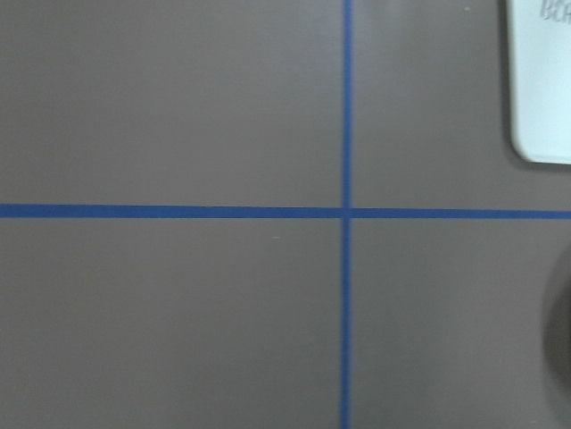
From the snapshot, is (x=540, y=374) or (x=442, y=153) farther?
(x=540, y=374)

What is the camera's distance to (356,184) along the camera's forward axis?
0.406m

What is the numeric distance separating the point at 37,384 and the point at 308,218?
9.85 inches

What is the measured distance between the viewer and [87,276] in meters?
0.316

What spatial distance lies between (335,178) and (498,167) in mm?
214

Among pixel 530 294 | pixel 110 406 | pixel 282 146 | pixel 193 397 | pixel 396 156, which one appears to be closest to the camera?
pixel 110 406

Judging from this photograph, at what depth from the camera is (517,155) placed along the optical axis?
489 mm

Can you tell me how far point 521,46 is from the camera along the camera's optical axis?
49.7 centimetres

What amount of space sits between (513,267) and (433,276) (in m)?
0.118

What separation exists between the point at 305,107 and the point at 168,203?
15.4cm

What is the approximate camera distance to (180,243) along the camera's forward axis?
34.2 cm

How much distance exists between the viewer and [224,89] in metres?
0.360

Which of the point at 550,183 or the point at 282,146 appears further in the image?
the point at 550,183

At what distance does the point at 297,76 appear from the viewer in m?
0.387

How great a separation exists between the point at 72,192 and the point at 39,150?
3.8 centimetres

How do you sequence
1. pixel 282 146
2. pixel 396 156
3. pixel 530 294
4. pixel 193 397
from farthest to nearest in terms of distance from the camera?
pixel 530 294
pixel 396 156
pixel 282 146
pixel 193 397

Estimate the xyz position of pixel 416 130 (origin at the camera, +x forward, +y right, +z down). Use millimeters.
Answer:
(436, 137, -90)

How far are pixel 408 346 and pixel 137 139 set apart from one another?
0.324m

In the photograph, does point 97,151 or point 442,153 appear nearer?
point 97,151

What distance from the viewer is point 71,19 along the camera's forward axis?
1.043 feet

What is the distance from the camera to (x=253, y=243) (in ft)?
1.199

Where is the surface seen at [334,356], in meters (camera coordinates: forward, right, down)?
(0.392, 0.045, 0.131)

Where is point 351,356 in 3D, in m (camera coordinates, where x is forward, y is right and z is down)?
(0.398, 0.063, 0.133)
